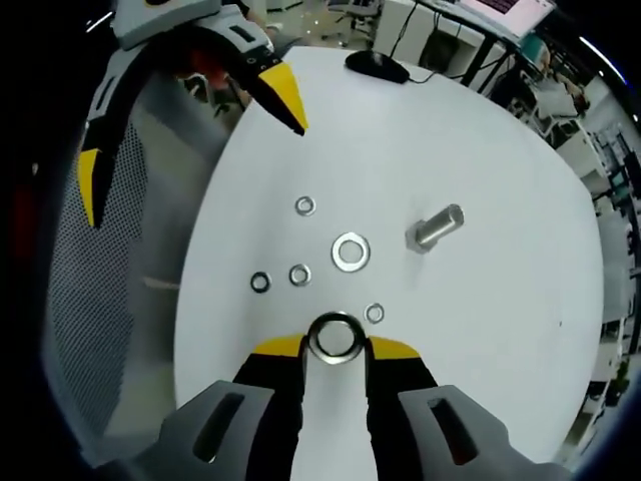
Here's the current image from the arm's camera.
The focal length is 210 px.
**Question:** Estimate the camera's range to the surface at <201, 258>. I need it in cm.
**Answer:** approx. 18.7cm

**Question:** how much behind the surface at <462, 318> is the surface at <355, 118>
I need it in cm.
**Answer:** approx. 5.2cm

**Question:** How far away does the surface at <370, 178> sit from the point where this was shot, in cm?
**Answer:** approx. 21.6cm

